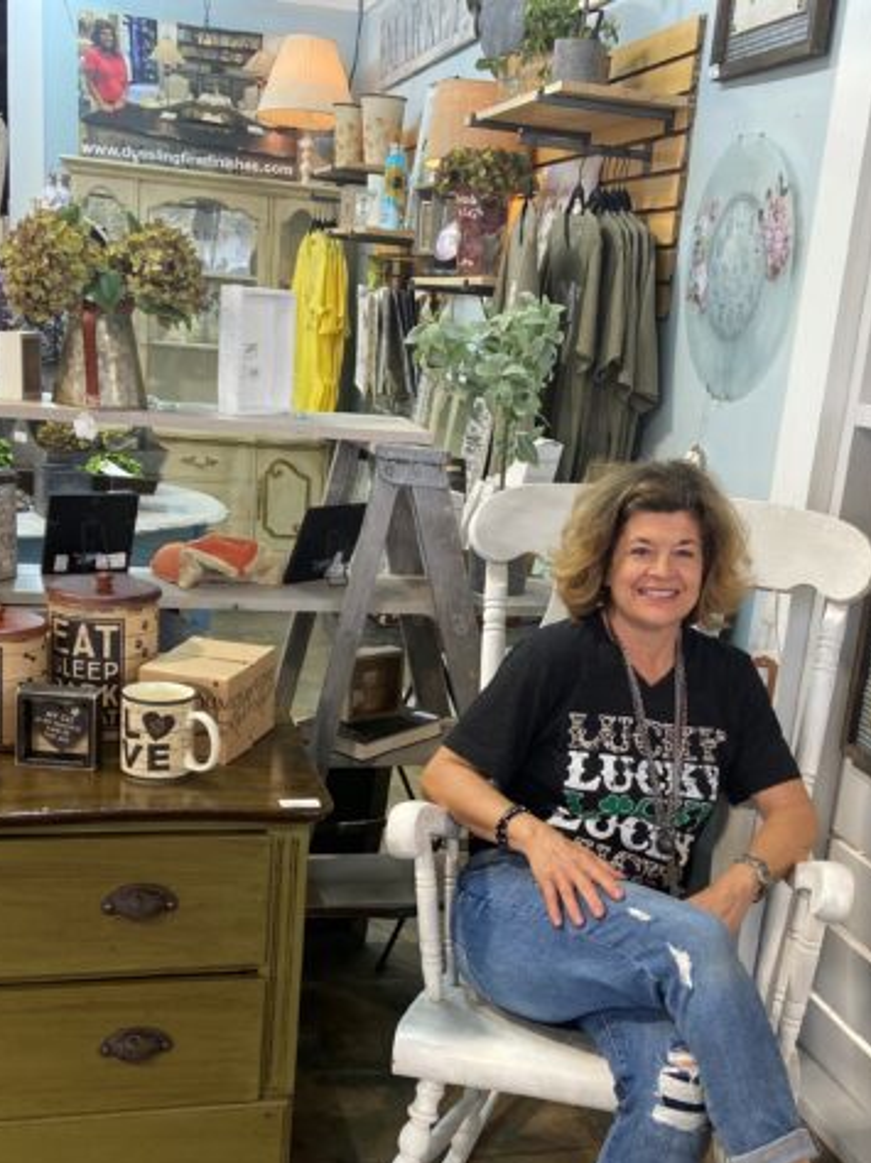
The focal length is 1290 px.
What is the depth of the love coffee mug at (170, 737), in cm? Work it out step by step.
Endpoints: (119, 731), (220, 731)
Physical span ≈ 13.6 cm
Span in pixels = 220 − 119 = 101 px
Depth = focal length × physical span ÷ span in pixels = 1290 × 13.6 ÷ 101 = 173.7 cm
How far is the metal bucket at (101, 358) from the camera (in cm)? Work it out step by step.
Endpoints: (106, 309), (106, 409)
Physical span ≈ 16.9 cm
Span in pixels = 409 − 309 = 100 px
Depth = focal length × physical span ÷ span in pixels = 1290 × 16.9 ÷ 100 = 218.0 cm
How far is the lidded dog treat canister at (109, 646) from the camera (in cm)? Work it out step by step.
Endpoints: (105, 572), (105, 740)
Physical span ≈ 24.4 cm
Span in pixels = 740 − 572 = 168 px
Depth = focal length × physical span ÷ span in pixels = 1290 × 24.4 ÷ 168 = 187.4 cm
